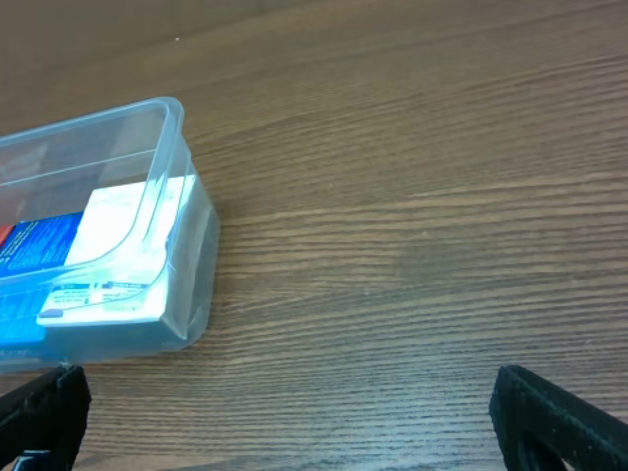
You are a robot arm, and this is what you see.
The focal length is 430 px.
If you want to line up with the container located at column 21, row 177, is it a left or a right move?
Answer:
left
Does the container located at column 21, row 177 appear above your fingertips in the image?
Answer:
yes
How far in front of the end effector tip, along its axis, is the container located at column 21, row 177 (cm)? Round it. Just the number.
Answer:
23
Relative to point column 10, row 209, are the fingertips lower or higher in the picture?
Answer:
lower
